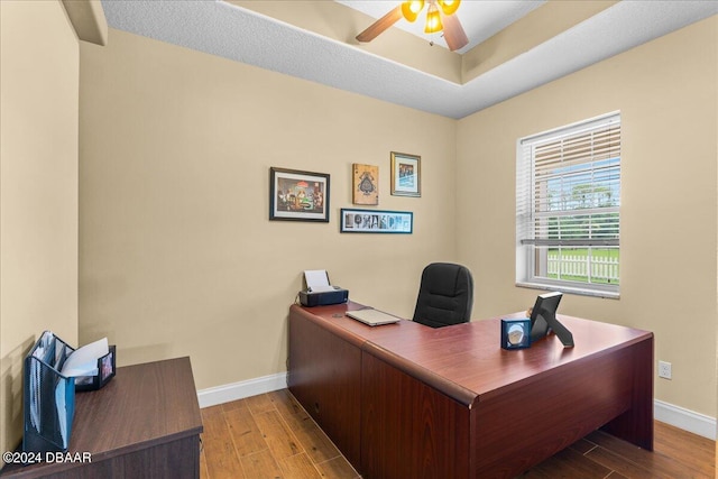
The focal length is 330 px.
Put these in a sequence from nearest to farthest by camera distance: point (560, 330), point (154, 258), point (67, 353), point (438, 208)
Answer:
point (67, 353) → point (560, 330) → point (154, 258) → point (438, 208)

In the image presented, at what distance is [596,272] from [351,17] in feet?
8.99

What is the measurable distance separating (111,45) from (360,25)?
1670 millimetres

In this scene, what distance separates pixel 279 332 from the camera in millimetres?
2713

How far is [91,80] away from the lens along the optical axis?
2098 mm

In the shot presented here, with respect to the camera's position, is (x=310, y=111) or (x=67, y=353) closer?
(x=67, y=353)

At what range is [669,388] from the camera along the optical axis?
2.22 metres

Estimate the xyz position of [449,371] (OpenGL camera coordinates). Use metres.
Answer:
(0.35, -0.51, -1.27)

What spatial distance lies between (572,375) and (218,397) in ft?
7.54

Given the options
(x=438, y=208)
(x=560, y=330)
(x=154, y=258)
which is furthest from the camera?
(x=438, y=208)

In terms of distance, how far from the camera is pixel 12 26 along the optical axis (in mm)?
1079

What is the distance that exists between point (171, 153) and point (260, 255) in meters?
0.96

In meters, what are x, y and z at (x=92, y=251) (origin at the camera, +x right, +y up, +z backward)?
(-1.68, -0.08, -2.09)

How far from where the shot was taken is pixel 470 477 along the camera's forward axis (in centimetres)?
111

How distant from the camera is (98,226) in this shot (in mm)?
2104

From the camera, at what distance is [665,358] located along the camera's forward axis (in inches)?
87.8

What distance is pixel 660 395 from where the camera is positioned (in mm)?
2256

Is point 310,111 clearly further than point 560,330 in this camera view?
Yes

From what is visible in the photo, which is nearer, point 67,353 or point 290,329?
point 67,353

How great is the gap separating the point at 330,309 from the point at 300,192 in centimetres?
100

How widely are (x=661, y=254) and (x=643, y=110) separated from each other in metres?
1.01

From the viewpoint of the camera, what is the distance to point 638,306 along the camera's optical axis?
2355mm

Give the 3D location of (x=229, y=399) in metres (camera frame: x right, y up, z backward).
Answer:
(-0.98, -1.21, -2.49)
